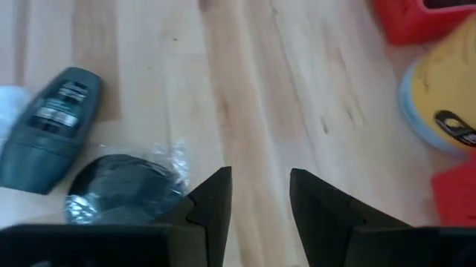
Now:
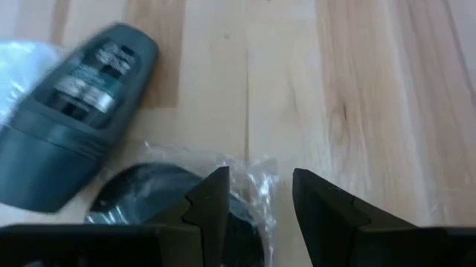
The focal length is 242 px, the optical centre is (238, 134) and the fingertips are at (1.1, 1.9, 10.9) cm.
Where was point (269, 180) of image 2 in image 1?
[184, 155]
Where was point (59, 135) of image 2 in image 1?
[43, 143]
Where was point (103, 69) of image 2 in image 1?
[65, 99]
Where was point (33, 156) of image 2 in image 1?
[27, 158]
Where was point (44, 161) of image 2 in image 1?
[36, 161]
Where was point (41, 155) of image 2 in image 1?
[33, 157]
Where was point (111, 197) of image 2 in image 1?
[83, 182]
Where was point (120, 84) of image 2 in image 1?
[78, 108]
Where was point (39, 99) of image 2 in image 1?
[26, 123]
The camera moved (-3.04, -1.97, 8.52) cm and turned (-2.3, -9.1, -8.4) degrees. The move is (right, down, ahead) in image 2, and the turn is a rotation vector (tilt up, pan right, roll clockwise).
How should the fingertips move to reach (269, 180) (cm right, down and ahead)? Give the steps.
In image 1: (184, 155)
Lens distortion: small
With the camera's turn undone = (184, 155) rotated by (2.3, 9.1, 8.4) degrees = (222, 140)
Shift in x = 222 − 269 = -47 px
Pixels from centre = 222 − 238 = -16 px
Depth = (focal length × move right − pixels from centre × move ahead) ÷ shift = (242 × (-3.04) − (-16) × 8.52) ÷ (-47) = (-735.68 − (-136.32)) ÷ (-47) = -599.36 ÷ (-47) = 12.8 cm
Right of the camera = (x − centre x) × depth ÷ focal length = (269 − 238) × 12.8 ÷ 242 = 1.6 cm
Down from the camera = (y − centre y) × depth ÷ focal length = (180 − 134) × 12.8 ÷ 242 = 2.4 cm
Offset = (right, down, depth) − fingertips = (1.6, 2.4, 12.8) − (1.1, 1.9, 10.9) = (0.5, 0.5, 1.9) cm
Would closing now pinch that exact spot? no
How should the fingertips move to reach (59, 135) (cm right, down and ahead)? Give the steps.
In image 1: (43, 143)
Lens distortion: small
With the camera's turn undone = (43, 143) rotated by (2.3, 9.1, 8.4) degrees = (101, 110)
Shift in x = 101 − 59 = 42 px
Pixels from centre = 101 − 238 = -137 px
Depth = (focal length × move right − pixels from centre × move ahead) ÷ shift = (242 × (-3.04) − (-137) × 8.52) ÷ 42 = (-735.68 − (-1167.24)) ÷ 42 = 431.56 ÷ 42 = 10.3 cm
Right of the camera = (x − centre x) × depth ÷ focal length = (59 − 238) × 10.3 ÷ 242 = -7.6 cm
Down from the camera = (y − centre y) × depth ÷ focal length = (135 − 134) × 10.3 ÷ 242 = 0.0 cm
Offset = (right, down, depth) − fingertips = (-7.6, 0.0, 10.3) − (1.1, 1.9, 10.9) = (-8.7, -1.9, -0.6) cm
Would closing now pinch that exact spot? no
